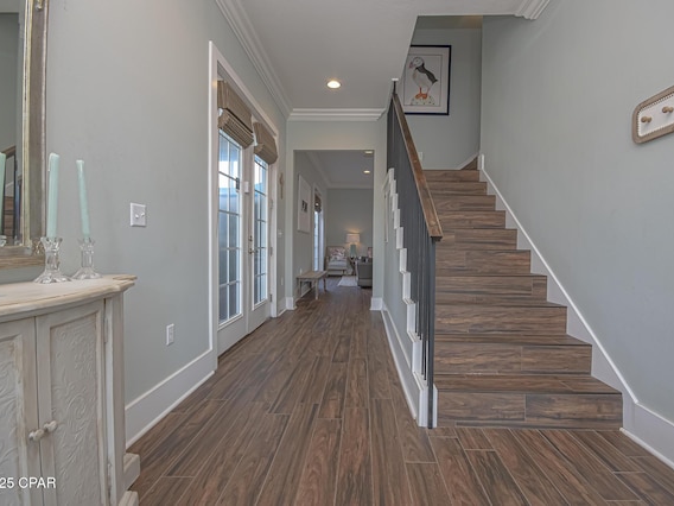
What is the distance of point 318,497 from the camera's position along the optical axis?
1.28m

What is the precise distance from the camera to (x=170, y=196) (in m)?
2.00

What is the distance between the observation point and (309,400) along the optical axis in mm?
2061

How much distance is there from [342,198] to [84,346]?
35.1 ft

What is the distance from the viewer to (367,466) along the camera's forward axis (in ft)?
4.76

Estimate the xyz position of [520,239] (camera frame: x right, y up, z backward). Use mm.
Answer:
(1645, 122, -2911)

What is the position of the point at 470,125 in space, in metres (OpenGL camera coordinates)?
(1.95, 1.86, -4.77)

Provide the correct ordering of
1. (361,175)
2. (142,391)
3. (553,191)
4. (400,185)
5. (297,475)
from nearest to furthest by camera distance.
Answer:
(297,475)
(142,391)
(553,191)
(400,185)
(361,175)

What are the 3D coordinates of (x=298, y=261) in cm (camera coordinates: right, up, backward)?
(-68, -16, -602)

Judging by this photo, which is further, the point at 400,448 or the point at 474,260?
the point at 474,260

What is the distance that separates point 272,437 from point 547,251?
2.33 metres

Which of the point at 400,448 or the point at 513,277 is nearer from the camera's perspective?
the point at 400,448

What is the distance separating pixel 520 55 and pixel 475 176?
125 centimetres

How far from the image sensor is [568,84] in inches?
89.2

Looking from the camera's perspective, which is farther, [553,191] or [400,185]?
[400,185]

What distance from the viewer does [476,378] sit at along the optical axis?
6.36 feet

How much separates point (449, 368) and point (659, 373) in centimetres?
100

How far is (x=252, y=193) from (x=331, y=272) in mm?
7126

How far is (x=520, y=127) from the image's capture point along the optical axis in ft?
9.82

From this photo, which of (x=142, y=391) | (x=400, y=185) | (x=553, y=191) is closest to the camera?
(x=142, y=391)

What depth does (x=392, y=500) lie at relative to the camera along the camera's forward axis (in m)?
1.25

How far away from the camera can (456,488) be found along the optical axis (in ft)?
4.29

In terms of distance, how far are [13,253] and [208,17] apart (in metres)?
2.12
